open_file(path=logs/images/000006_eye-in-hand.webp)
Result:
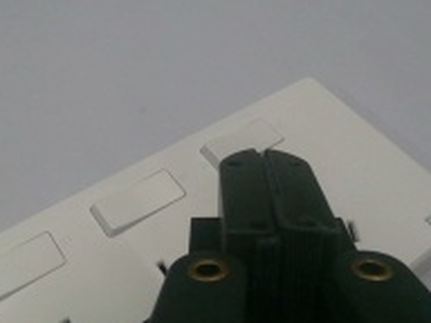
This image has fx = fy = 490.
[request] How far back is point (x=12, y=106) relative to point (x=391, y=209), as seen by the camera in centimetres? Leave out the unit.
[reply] 5
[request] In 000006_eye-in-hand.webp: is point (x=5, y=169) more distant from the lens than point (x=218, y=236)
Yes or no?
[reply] yes
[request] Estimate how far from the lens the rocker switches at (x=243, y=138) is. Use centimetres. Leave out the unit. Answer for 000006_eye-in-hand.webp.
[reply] 19
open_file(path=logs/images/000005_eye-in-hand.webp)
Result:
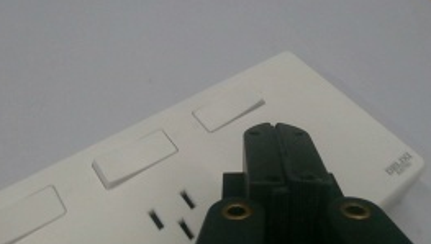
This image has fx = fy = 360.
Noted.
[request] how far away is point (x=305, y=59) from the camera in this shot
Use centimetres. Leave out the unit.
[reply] 22
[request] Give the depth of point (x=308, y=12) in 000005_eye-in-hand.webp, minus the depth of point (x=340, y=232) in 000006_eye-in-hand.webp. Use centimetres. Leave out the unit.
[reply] 18
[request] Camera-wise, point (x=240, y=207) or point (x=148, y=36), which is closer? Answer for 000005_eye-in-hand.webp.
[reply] point (x=240, y=207)
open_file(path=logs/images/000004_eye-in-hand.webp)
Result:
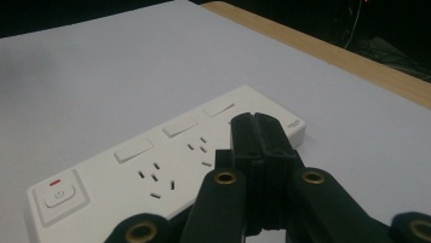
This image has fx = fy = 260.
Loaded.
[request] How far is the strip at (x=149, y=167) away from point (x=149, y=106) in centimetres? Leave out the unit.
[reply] 12
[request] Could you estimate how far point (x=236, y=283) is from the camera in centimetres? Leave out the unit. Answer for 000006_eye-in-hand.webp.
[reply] 7
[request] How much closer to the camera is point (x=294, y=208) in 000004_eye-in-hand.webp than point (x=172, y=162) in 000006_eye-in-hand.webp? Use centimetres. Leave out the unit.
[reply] 11
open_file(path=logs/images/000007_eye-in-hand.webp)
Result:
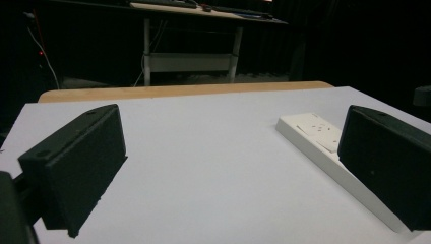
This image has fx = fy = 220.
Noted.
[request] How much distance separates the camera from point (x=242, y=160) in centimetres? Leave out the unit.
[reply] 32
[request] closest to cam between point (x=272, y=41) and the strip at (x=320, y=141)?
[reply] strip at (x=320, y=141)
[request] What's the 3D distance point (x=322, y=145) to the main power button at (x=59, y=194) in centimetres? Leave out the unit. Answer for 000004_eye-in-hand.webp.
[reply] 23
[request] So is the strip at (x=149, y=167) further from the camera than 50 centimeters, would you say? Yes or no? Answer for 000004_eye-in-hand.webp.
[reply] no
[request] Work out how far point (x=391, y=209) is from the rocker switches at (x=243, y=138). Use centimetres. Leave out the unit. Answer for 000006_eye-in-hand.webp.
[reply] 6
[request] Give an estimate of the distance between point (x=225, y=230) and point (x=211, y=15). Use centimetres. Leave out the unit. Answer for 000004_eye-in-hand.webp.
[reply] 55
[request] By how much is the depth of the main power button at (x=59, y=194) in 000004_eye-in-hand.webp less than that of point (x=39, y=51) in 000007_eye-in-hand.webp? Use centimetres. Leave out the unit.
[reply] 126
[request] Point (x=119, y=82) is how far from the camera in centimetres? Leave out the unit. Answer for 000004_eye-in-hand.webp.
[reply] 35
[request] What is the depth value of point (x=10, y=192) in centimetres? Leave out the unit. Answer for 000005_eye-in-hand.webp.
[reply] 13
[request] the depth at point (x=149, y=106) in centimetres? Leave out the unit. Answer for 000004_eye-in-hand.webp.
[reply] 31
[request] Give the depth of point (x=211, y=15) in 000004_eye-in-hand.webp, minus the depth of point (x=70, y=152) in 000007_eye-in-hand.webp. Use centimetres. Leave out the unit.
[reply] 49
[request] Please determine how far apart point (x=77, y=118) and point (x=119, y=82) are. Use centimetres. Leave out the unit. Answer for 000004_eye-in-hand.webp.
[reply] 8
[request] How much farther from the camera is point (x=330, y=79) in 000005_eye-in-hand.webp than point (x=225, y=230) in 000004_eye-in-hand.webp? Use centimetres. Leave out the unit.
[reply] 15
